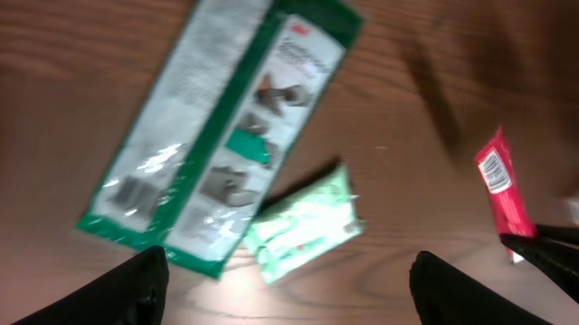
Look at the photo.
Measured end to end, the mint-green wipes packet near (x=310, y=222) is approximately 11.6 cm.
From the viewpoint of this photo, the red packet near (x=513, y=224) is 24.0 cm away.
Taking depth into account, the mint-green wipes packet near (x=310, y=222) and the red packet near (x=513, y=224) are 17.5 cm apart.
